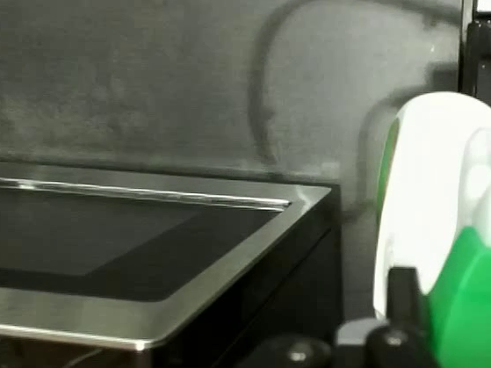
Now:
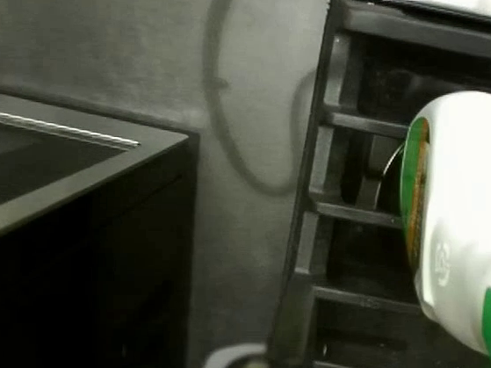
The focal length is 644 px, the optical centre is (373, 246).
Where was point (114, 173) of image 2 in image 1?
[280, 234]
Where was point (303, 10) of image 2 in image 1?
[432, 45]
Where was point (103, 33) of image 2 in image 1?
[238, 101]
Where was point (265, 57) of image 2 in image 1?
[398, 98]
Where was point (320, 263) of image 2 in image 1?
hidden
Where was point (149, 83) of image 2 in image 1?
[286, 142]
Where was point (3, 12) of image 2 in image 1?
[145, 96]
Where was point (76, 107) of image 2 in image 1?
[219, 176]
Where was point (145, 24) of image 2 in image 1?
[277, 85]
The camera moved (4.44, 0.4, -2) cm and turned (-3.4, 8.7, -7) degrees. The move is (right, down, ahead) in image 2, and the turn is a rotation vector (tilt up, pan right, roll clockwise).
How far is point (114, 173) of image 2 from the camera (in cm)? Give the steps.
In image 1: (280, 234)
Lens distortion: small
Corrected for the turn = (280, 234) rotated by (3.4, -8.7, 7) degrees = (182, 177)
Disparity in x = 182 − 114 = 68 px
Pixels from centre = 182 − 373 = -191 px
Depth = (focal length × move right − pixels from centre × move ahead) / disparity = (644 × 4.44 − (-191) × (-2)) / 68 = (2859.36 − 382) / 68 = 2477.36 / 68 = 36.4 cm
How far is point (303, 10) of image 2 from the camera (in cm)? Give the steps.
In image 1: (432, 45)
Lens distortion: small
Corrected for the turn = (432, 45) rotated by (3.4, -8.7, 7) degrees = (361, 6)
Disparity in x = 361 − 303 = 58 px
Pixels from centre = 361 − 373 = -12 px
Depth = (focal length × move right − pixels from centre × move ahead) / disparity = (644 × 4.44 − (-12) × (-2)) / 58 = (2859.36 − 24) / 58 = 2835.36 / 58 = 48.9 cm
